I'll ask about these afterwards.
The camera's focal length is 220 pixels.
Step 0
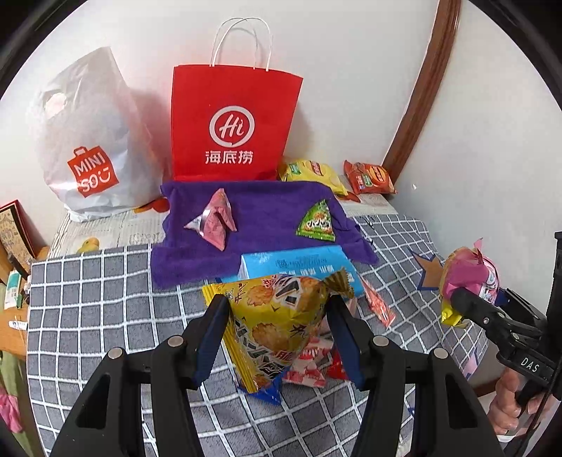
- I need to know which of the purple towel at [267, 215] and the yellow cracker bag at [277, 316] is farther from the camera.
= purple towel
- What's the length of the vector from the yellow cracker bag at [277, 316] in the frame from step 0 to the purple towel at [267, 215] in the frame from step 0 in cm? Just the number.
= 35.2
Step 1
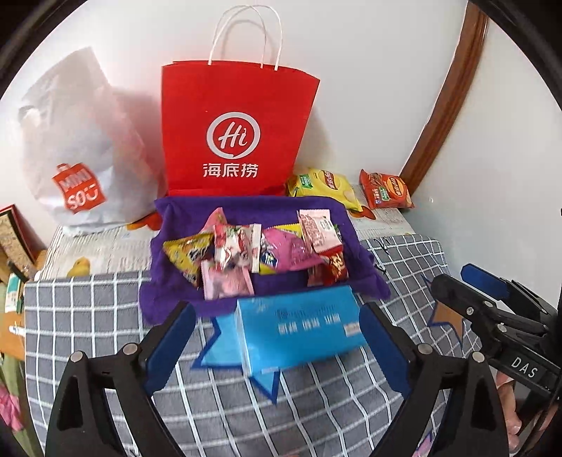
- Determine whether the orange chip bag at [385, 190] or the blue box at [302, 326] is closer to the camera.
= blue box
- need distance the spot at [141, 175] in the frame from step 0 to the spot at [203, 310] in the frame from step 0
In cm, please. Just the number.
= 27.1
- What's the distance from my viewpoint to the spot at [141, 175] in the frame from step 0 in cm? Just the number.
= 32.8
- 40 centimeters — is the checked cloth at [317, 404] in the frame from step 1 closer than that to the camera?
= yes
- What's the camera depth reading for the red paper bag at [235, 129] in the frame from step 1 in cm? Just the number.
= 29.5
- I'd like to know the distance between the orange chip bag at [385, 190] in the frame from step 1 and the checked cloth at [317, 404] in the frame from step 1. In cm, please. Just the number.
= 55.2
